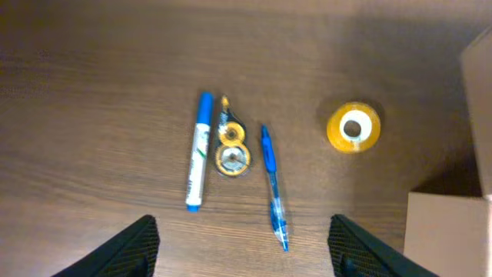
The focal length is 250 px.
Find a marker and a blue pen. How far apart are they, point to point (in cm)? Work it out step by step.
Marker: pixel (205, 108), depth ≈ 30.1 cm
Blue pen: pixel (277, 215), depth ≈ 28.4 cm
Offset across the image ≈ 15.0 cm
Depth offset = 30.1 - 28.4 = 1.7 cm
Straight-line distance = √(offset across the image² + depth offset²) = √(15.0² + 1.7²) = 15.1 cm
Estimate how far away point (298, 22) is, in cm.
32.7
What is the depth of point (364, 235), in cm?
7.4
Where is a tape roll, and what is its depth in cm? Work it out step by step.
Position in the image: (354, 141)
Opposite edges: (327, 127), (380, 127)
Span in the image = 380 - 327 = 53 px
True span ≈ 5.9 cm
Depth = focal length × true span / span in the image = 250 × 5.9 / 53 = 27.8 cm
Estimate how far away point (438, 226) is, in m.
0.227
